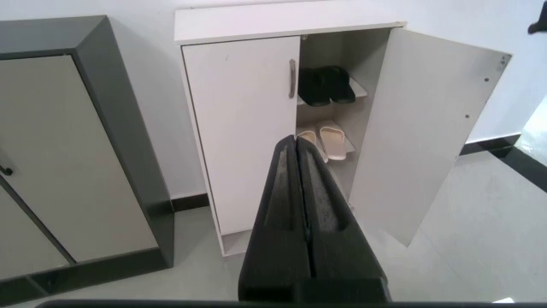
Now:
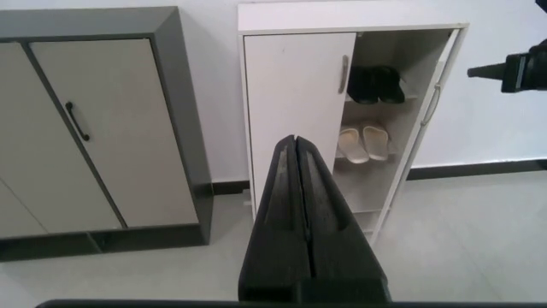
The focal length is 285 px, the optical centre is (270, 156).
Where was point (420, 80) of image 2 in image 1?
[369, 78]
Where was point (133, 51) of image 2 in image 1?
[55, 70]
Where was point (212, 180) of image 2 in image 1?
[170, 196]
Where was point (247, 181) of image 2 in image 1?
[205, 194]
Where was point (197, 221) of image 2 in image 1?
[155, 244]
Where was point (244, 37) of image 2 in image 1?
[182, 47]
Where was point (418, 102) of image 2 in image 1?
[369, 99]
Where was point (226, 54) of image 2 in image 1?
[169, 64]
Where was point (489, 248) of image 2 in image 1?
[447, 231]
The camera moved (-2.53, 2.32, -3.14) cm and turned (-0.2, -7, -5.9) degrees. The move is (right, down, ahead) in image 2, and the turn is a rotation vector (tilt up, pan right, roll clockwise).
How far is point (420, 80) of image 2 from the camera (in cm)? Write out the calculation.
Match in image 1: (369, 78)
Lens distortion: small
Without the rotation = (369, 78) rotated by (0.2, 7, 5.9) degrees = (418, 86)
Disparity in y = 86 − 80 = 6 px, too small to triangulate
Depth ≈ 76.6 cm
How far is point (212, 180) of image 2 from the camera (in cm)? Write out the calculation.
Match in image 1: (170, 196)
Lens distortion: small
Without the rotation = (170, 196) rotated by (0.2, 7, 5.9) degrees = (204, 185)
Disparity in x = 204 − 212 = -8 px, too small to triangulate
Depth ≈ 122.6 cm
